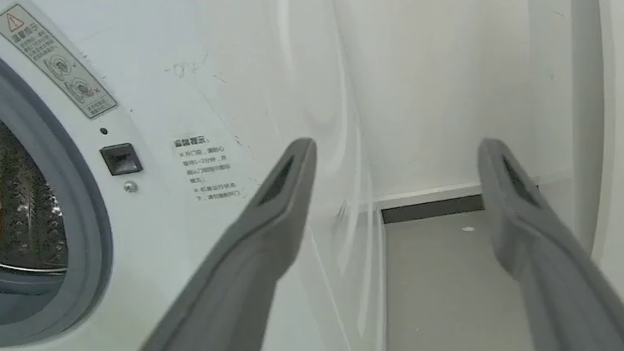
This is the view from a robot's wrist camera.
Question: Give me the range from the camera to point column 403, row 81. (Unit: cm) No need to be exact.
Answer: 74 cm

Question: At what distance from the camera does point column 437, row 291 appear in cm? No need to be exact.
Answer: 73 cm

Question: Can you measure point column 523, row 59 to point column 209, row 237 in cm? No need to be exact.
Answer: 63 cm

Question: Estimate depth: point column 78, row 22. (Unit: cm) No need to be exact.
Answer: 24 cm

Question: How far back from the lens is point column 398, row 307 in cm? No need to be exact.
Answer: 73 cm

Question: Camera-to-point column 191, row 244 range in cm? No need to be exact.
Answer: 32 cm

